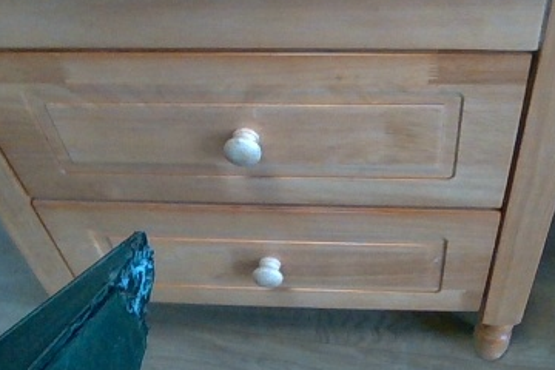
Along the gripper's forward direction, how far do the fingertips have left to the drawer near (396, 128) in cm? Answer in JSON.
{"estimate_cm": 26.9}
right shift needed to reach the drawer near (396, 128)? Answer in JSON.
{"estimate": true}
